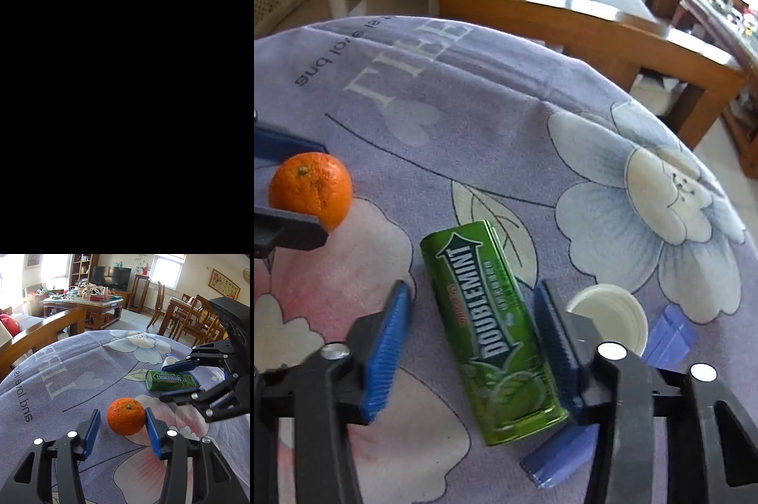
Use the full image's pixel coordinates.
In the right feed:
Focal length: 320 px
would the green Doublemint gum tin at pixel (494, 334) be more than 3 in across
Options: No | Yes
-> No
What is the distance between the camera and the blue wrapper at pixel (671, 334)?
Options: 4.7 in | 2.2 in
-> 4.7 in
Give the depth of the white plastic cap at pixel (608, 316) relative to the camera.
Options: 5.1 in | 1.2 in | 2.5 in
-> 5.1 in
